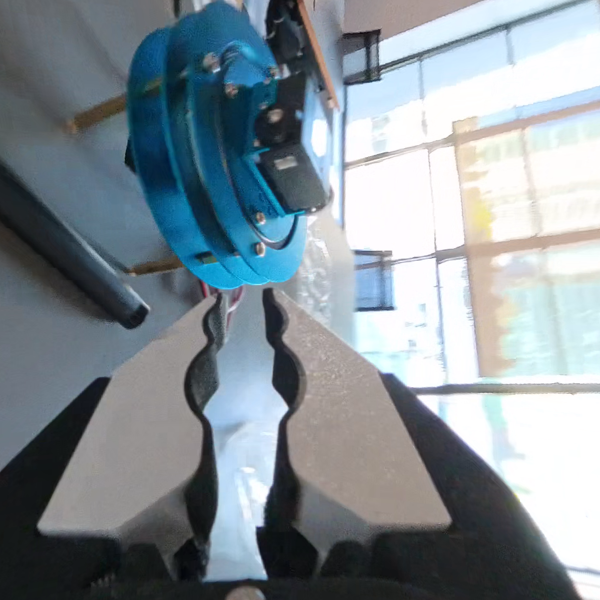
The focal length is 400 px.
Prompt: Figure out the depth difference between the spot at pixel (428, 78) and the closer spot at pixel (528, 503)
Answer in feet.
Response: 5.6ft

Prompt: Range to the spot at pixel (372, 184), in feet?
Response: 14.5ft

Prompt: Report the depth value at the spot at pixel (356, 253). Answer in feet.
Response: 9.4ft

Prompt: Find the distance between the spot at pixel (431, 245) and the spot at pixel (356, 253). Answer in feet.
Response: 4.4ft

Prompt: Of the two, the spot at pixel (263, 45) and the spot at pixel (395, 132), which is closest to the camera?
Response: the spot at pixel (263, 45)

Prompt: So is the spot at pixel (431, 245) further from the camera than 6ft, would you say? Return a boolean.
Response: true

